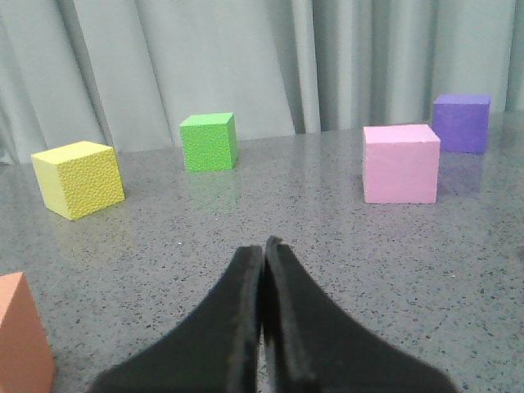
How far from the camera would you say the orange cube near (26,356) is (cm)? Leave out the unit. 18.4
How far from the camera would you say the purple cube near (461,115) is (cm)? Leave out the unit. 48.2
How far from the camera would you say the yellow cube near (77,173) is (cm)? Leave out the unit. 39.7
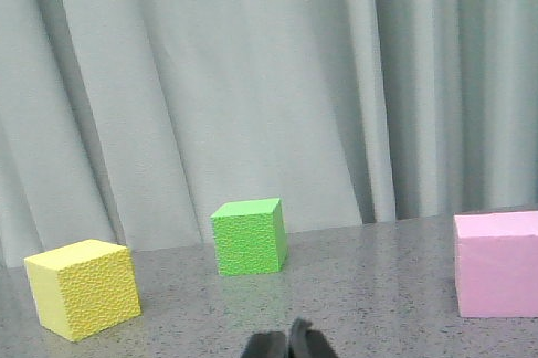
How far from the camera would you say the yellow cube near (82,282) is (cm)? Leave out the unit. 41.7
